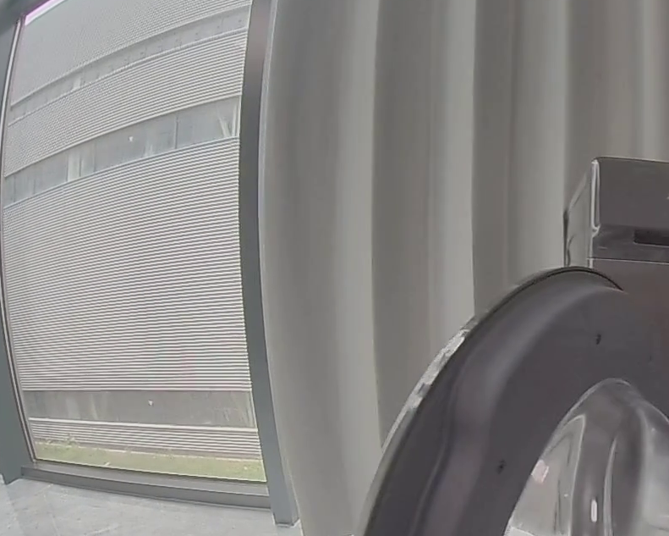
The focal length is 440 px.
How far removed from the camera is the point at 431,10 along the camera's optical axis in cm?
94.8

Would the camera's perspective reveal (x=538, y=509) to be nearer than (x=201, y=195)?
Yes

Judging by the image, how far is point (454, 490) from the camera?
0.189 meters

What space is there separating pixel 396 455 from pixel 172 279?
4.689ft

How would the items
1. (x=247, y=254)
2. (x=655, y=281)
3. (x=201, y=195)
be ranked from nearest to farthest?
(x=655, y=281), (x=247, y=254), (x=201, y=195)

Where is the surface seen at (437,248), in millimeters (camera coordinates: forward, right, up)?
(959, 216, 46)

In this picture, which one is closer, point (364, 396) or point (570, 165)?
point (570, 165)

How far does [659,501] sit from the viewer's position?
0.817 feet

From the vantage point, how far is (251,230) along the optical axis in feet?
3.883

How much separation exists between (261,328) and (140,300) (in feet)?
2.107

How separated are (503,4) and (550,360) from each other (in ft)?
3.100

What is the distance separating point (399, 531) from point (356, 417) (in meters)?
0.849

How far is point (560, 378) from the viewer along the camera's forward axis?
9.13 inches

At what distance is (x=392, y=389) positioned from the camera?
95.8 centimetres

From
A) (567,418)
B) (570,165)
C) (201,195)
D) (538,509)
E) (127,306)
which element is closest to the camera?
(538,509)

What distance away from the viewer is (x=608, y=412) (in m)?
0.248

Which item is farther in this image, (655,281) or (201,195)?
(201,195)

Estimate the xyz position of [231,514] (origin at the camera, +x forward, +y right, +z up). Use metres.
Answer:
(1.309, -0.374, -0.734)

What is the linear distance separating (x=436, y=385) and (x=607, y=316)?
0.153 metres

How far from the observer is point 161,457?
1.632 meters

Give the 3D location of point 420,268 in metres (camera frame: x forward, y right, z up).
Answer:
(0.977, 0.184, 0.003)

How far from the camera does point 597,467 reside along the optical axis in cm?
21.3

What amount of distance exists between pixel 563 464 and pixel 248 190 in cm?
108.0
